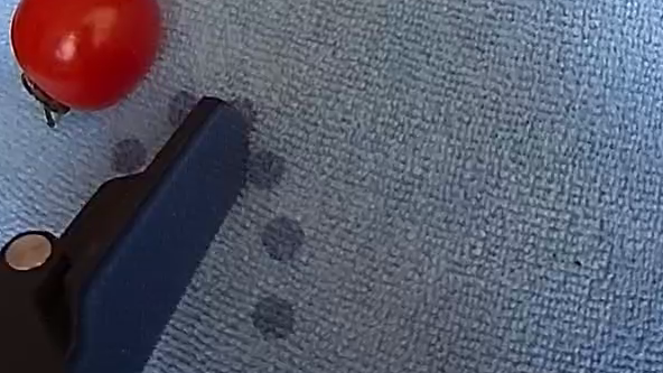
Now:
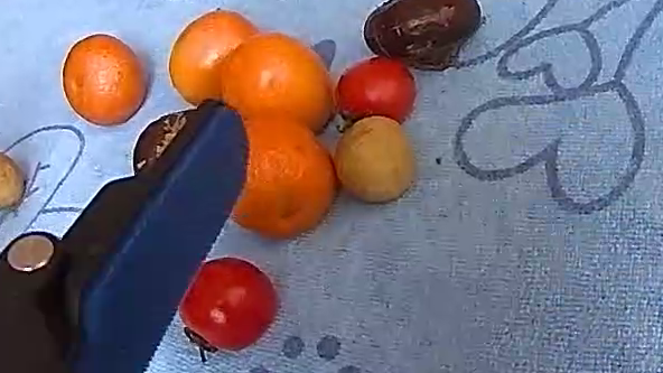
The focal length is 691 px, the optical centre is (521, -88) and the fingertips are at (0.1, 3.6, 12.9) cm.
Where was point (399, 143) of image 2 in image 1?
out of view
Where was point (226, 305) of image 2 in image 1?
[85, 36]
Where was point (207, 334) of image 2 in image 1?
[53, 85]
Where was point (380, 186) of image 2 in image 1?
out of view
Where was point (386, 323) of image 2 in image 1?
[331, 82]
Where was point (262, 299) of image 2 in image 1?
[140, 27]
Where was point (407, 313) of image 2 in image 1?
[365, 68]
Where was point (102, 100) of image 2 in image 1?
out of view
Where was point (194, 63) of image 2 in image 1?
out of view
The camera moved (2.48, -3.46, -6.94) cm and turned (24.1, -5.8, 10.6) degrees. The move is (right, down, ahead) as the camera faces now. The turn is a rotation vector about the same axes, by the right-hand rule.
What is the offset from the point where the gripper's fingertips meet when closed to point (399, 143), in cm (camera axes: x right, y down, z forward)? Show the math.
Same point in image 1: out of view, so can't triangulate
Depth ≈ 19.9 cm
Right of the camera ≈ -3.7 cm
Down from the camera ≈ 7.0 cm
Offset = (right, down, depth) - fingertips = (-3.7, 7.0, 19.9) - (0.1, 3.6, 12.9) = (-3.8, 3.4, 7.0) cm
Would the fingertips close on that exact spot? no
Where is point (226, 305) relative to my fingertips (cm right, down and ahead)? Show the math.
Same point in image 1: (85, 36)
Lens distortion: too large to triangulate
Depth ≈ 15.5 cm
Right of the camera ≈ -8.1 cm
Down from the camera ≈ 10.8 cm
Offset = (right, down, depth) - fingertips = (-8.1, 10.8, 15.5) - (0.1, 3.6, 12.9) = (-8.2, 7.2, 2.6) cm
Would the fingertips close on that exact spot? no
